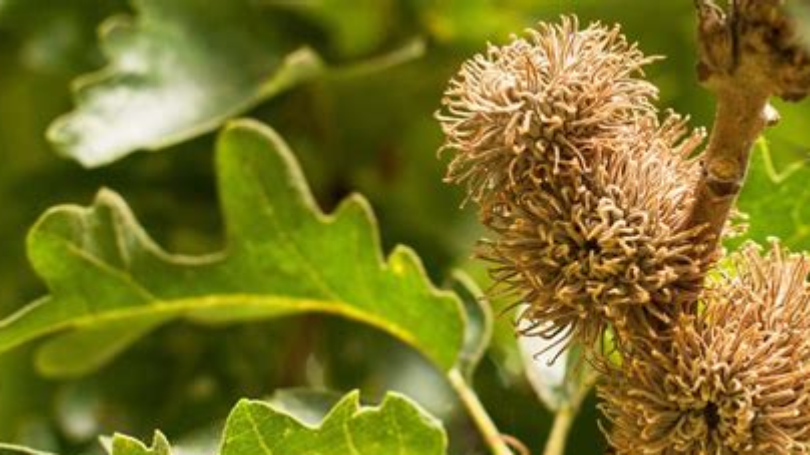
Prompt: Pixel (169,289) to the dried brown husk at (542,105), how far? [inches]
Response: Around 4.4 in, point to point.

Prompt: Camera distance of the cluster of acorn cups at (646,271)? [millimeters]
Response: Depth: 288 mm.

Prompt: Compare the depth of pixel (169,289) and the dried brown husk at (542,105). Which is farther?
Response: The farther one is pixel (169,289).

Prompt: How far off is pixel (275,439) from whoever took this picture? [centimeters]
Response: 31.6 cm or so.

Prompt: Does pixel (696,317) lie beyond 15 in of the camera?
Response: nope

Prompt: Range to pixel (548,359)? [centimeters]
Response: Its depth is about 37.6 cm.

